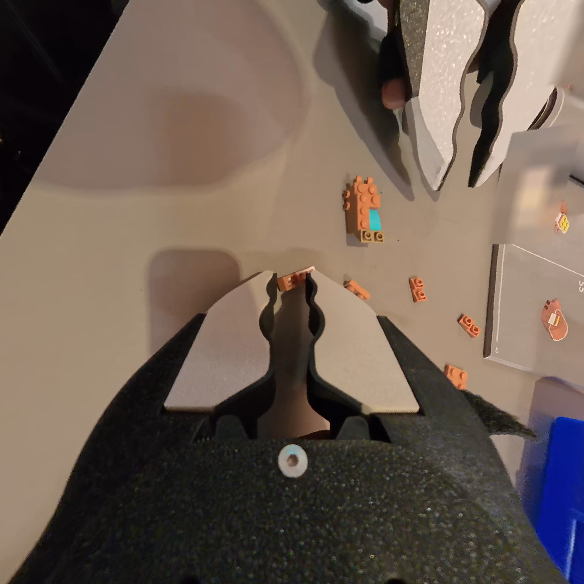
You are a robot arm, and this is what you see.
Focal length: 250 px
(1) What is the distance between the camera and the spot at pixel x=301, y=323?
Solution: ~149 mm
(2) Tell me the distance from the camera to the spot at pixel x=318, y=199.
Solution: ~164 mm
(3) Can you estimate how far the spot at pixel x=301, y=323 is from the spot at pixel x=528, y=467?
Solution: ~193 mm
